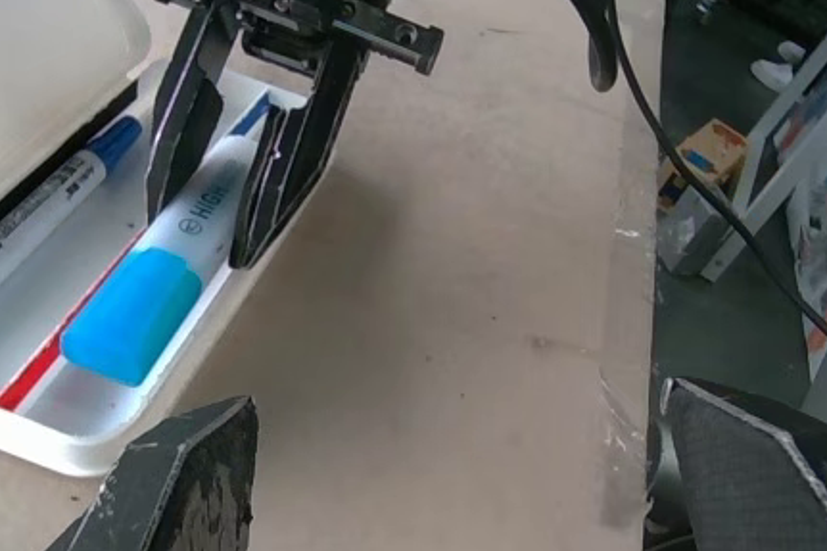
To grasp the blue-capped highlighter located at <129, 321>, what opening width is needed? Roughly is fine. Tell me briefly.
About 1 inch, judging by the image.
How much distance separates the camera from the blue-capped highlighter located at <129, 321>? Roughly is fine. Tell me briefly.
Depth: 8 inches.
